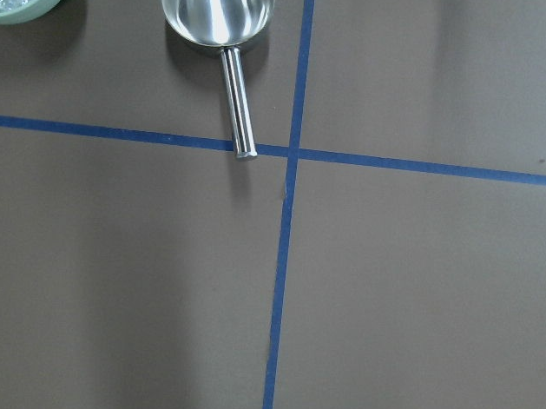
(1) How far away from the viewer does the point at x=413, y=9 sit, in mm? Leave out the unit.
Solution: 397
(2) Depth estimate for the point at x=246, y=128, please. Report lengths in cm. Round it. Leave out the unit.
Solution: 33
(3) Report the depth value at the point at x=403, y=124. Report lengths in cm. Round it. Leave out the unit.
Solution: 40
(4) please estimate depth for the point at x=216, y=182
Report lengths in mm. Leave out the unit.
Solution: 383
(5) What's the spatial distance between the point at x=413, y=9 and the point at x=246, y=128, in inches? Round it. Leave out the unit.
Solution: 9
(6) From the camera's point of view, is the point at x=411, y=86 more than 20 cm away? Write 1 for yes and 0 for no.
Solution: 1
